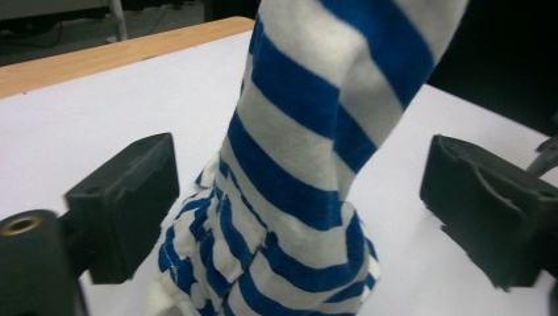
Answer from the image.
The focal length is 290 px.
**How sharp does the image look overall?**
It looks rather soft and slightly grainy.

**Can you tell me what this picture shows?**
A blue and white striped cloth rises from a white tabletop between two dark gripper fingers.

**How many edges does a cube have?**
A cube has twelve edges.

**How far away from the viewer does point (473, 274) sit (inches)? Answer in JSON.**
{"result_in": 8.2}

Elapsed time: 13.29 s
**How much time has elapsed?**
13.29 s

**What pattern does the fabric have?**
Blue and white stripes

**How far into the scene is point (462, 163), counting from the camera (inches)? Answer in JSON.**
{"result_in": 3.1}

